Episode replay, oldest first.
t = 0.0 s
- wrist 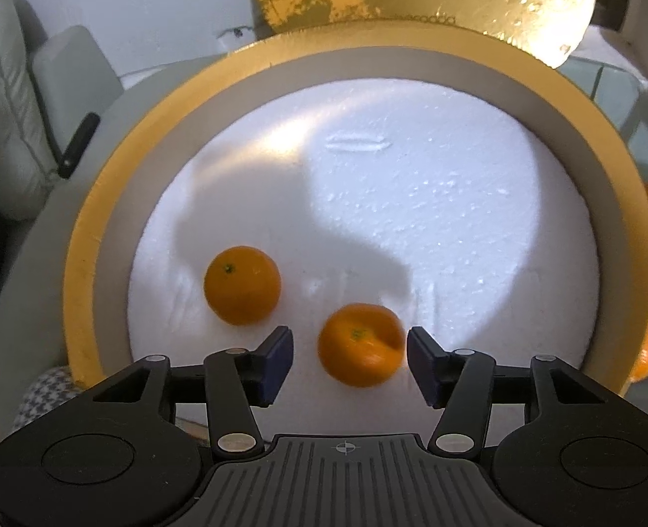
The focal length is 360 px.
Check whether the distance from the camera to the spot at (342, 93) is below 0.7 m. yes
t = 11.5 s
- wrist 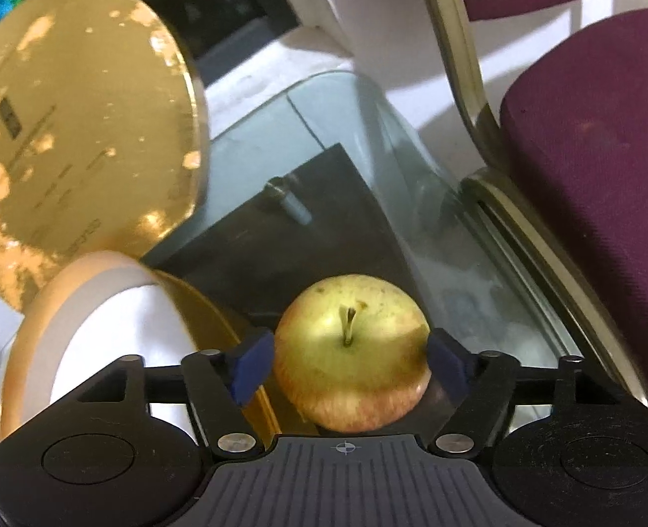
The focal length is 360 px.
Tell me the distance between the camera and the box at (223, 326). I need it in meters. 0.208 m
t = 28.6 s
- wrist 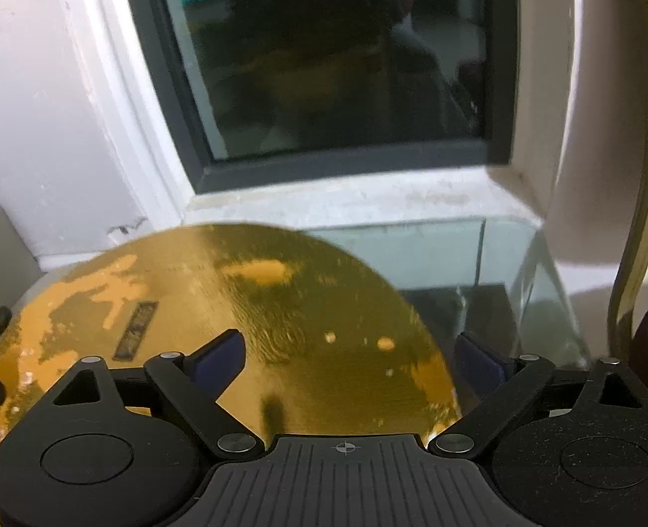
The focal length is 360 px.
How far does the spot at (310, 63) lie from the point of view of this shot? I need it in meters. 0.422 m
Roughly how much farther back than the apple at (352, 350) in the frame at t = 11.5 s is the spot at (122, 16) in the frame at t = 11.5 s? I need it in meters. 0.072 m
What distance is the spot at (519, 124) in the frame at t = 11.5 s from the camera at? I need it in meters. 0.235 m
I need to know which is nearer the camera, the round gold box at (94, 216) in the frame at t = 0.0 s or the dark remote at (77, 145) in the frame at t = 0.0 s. the round gold box
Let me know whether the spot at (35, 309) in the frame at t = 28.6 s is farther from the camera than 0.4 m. no
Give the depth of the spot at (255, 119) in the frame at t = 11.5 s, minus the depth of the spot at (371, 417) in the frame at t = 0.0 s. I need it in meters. 0.193 m
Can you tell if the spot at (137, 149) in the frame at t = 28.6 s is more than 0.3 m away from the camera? yes
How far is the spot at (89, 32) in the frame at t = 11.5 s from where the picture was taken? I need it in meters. 0.230 m
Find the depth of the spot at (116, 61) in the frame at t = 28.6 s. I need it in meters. 0.360 m
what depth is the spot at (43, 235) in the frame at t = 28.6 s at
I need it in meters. 0.516 m
